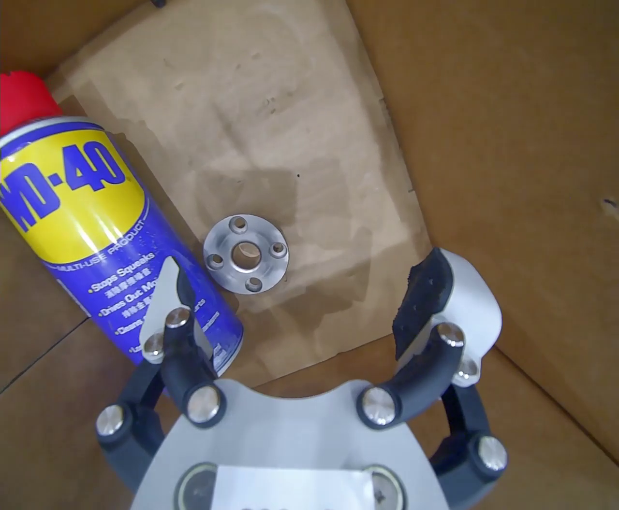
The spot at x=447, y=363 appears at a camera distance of 0.066 meters.
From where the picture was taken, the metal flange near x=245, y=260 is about 0.155 meters away.
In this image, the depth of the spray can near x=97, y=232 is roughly 0.105 meters.
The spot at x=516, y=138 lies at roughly 0.073 meters from the camera.
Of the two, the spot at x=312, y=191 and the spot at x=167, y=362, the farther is the spot at x=312, y=191.
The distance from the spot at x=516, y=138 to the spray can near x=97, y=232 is 0.176 meters.
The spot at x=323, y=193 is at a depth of 0.160 meters.
